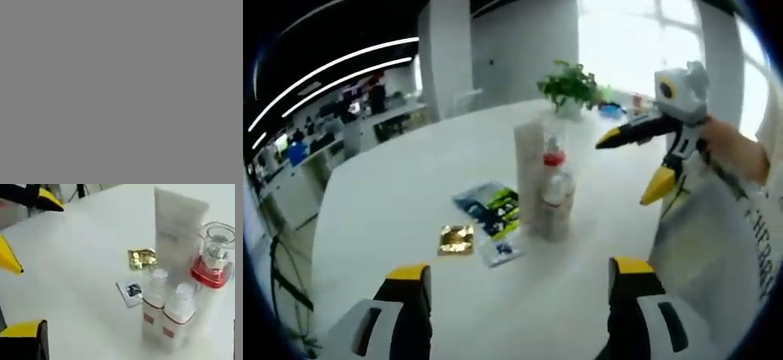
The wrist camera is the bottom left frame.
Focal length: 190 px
Is the tall pale tube near (178, 235) nearer than 10 cm to the camera or not? Answer yes or no.
no

I'd like the distance from the camera to point (64, 235). (in centimetres) No need to be exact. Digits only.
48

Along the viewing direction, how far away is point (71, 320)? (in centimetres) No need to be exact. Digits only.
30

